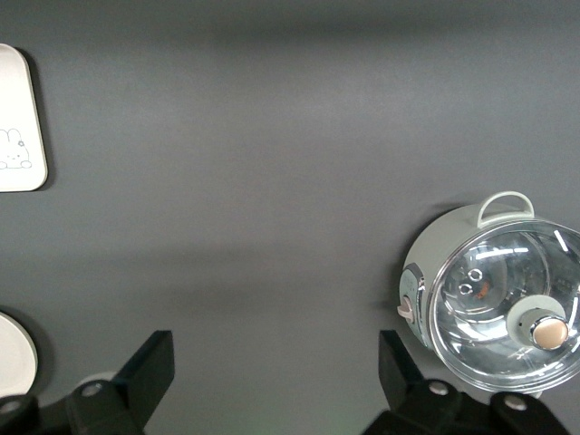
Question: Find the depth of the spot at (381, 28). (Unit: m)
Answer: About 0.514 metres.

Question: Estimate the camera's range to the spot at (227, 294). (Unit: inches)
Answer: About 23.8 inches.

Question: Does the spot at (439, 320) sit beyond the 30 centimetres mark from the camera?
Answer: Yes.

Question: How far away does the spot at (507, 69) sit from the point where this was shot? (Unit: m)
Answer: About 0.521 metres.

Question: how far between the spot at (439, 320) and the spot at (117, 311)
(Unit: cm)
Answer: About 52.8 centimetres.

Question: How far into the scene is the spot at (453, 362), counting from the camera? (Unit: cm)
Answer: About 47.3 centimetres.

